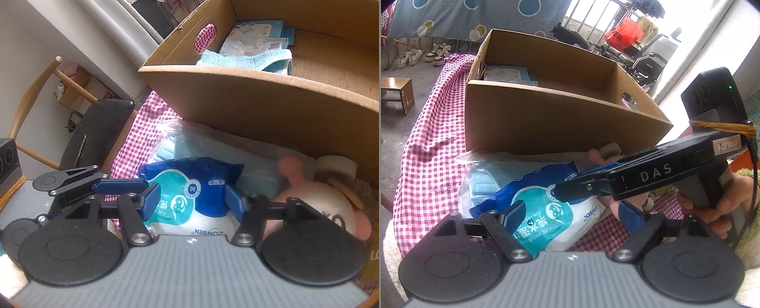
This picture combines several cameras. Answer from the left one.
* **depth to the surface at (288, 47) (centimeters):** 27
* **viewer distance to the blue towel at (248, 61) (centimeters):** 24
* **spatial distance the blue towel at (248, 61) to the surface at (248, 11) (centimeters):** 19
* **camera-to-surface at (120, 91) distance (centimeters):** 127
